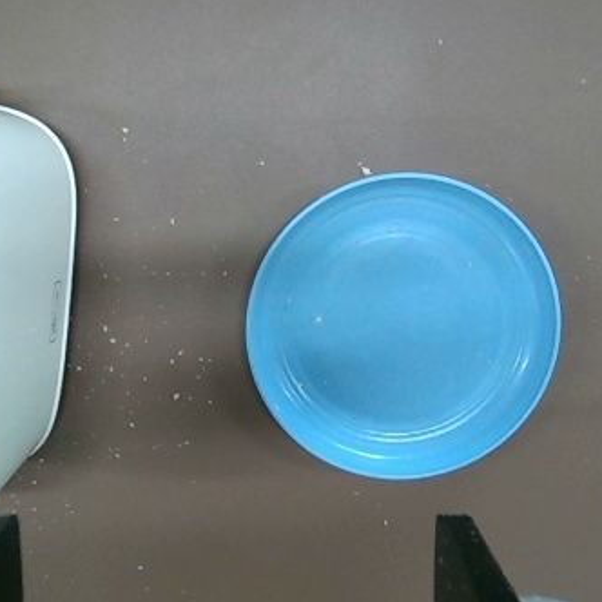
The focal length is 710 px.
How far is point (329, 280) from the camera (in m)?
0.454
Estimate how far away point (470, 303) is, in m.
0.458
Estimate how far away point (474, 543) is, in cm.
13.3
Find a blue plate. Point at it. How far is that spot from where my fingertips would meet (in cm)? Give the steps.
Where the fingertips would meet: pixel (230, 529), depth ≈ 16.4 cm
Blue plate: pixel (403, 323), depth ≈ 46.1 cm
Ahead = object depth − fingertip depth = 46.1 − 16.4 = 29.7 cm
Right of the fingertips ≈ 9.5 cm
Down from the fingertips ≈ -2.3 cm
Total distance = √(ahead² + right² + down²) = √(29.7² + 9.5² + (-2.3)²) = 31.3 cm
